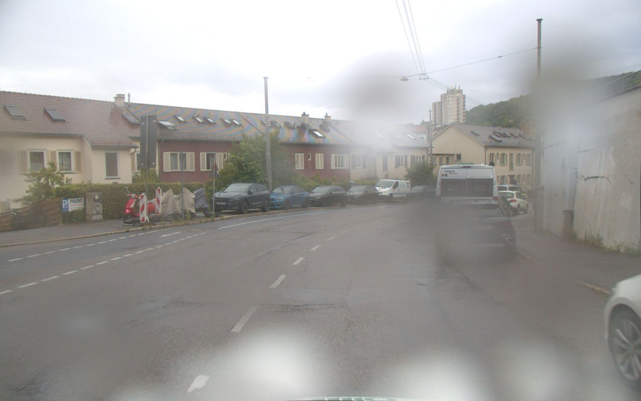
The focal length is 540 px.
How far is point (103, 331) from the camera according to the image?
611cm

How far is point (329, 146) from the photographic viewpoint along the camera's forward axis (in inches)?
2177

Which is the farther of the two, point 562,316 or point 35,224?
point 35,224

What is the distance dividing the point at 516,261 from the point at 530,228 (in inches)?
466

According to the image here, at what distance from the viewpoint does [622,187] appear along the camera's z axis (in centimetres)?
1373

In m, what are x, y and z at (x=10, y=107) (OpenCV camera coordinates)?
(-20.66, -5.57, 35.30)

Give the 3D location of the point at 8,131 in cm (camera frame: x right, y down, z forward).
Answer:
(-1921, -376, 3263)

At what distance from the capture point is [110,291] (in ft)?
27.4

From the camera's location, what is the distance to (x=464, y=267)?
40.2ft

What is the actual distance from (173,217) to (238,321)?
18.2 meters

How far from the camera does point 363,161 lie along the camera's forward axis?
59.7m

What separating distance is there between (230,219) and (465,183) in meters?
13.0

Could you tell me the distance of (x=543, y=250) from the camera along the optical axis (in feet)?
47.3

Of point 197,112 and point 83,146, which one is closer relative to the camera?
point 83,146

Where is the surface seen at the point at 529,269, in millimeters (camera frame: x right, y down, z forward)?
(4413, 1484, 11672)

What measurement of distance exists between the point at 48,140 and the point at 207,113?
16846 mm

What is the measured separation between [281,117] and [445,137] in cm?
2654

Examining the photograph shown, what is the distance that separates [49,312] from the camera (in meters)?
6.96

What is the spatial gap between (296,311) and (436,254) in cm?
845

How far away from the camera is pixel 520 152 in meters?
75.8

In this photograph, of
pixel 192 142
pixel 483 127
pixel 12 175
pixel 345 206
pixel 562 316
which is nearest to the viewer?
pixel 562 316

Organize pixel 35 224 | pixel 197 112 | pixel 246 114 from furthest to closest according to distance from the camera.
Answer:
pixel 246 114, pixel 197 112, pixel 35 224

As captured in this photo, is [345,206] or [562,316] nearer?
[562,316]
